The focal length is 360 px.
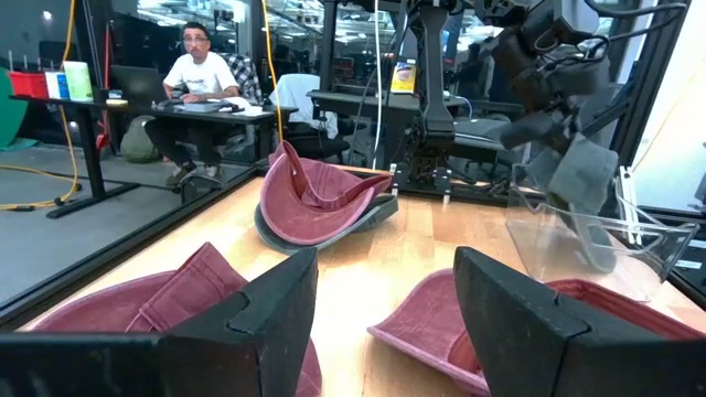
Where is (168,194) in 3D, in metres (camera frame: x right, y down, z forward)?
(-1.849, -0.076, 3.490)

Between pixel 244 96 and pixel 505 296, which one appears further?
pixel 244 96

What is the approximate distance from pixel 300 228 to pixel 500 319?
0.46 metres

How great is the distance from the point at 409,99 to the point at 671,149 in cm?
214.2

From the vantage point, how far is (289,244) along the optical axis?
0.50 metres

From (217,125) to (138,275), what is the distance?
2.47 meters

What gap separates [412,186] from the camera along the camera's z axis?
78.8 centimetres

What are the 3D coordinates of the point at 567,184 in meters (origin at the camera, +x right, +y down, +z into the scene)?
(0.278, -0.023, 0.467)

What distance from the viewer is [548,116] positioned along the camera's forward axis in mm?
479

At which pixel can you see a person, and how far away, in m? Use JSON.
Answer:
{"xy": [199, 72], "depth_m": 2.658}

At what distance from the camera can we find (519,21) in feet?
1.63

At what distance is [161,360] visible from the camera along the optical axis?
35 mm

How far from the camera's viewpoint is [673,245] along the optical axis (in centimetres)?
41.0

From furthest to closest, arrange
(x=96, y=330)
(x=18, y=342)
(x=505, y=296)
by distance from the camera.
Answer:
(x=96, y=330), (x=505, y=296), (x=18, y=342)

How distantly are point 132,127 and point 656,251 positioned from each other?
3.94 meters

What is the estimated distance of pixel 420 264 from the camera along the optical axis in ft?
1.64

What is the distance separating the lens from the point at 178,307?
12.58 inches

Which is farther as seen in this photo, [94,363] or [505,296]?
[505,296]
